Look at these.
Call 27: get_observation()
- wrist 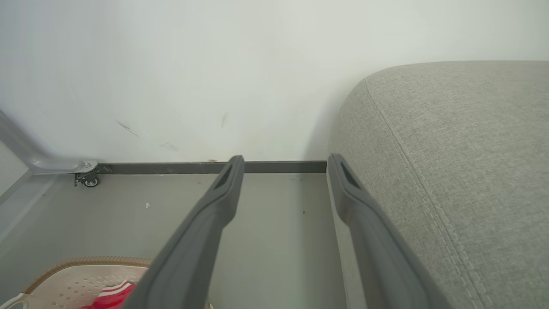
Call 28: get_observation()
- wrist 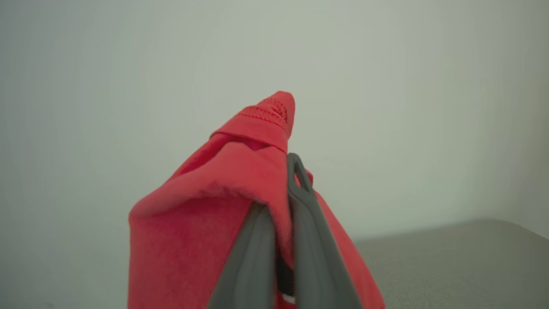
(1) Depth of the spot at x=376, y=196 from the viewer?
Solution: 49.2 cm.
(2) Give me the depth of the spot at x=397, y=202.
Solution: 49.5 cm.
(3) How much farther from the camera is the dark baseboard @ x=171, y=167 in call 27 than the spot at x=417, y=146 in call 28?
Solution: 13.5 cm.
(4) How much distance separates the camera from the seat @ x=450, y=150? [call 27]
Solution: 17.3 cm.
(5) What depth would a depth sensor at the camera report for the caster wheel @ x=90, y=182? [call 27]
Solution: 61.2 cm.
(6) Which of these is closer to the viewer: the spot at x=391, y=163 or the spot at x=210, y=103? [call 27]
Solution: The spot at x=391, y=163.
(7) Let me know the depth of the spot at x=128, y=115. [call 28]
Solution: 45.9 cm.
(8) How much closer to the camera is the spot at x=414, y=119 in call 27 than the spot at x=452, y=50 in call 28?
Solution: 24.3 cm.
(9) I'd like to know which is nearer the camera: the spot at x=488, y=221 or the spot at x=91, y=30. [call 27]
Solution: The spot at x=488, y=221.
